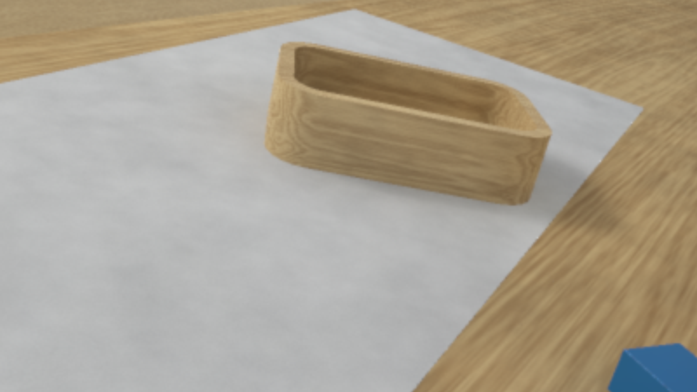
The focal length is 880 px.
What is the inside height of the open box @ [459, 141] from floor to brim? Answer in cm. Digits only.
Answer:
3
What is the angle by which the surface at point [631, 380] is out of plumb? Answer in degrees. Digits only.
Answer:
0
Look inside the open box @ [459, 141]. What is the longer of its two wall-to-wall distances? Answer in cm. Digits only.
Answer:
13
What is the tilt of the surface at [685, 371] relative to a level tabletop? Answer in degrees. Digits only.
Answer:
0
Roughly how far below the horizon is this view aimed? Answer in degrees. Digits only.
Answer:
24
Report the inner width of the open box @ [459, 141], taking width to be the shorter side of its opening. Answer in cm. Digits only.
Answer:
8
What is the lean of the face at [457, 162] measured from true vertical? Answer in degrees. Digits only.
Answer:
0
